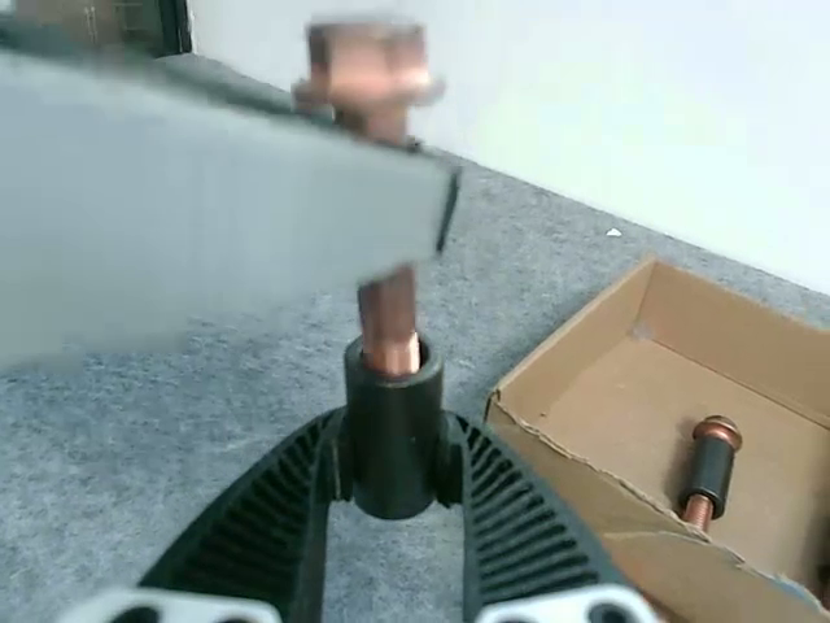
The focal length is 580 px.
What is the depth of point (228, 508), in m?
0.09
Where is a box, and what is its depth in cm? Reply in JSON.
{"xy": [601, 408], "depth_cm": 30.0}
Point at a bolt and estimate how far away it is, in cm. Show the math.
Position in the image: (716, 435)
Opposite edges: (690, 467), (731, 477)
Size in the image = √((731 − 690)² + (477 − 467)²) = 42 px
Actual size ≈ 1.8 cm
Distance from the camera = focal length × actual size ÷ size in the image = 580 × 1.8 ÷ 42 = 24.9 cm
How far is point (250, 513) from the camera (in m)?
0.09
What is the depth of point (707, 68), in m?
0.40
